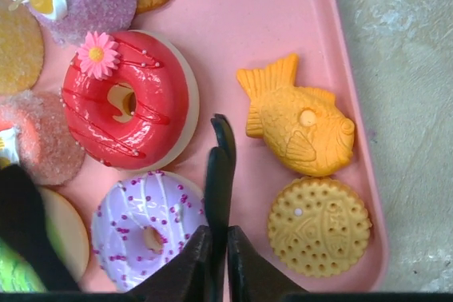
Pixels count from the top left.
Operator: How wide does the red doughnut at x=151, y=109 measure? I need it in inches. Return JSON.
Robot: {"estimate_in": 2.5}
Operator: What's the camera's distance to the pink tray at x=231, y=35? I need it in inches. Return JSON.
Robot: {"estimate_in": 6.5}
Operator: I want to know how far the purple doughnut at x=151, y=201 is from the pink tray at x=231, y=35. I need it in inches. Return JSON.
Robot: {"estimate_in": 3.4}
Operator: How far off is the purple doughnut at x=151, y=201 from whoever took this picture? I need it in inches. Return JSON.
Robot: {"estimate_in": 6.3}
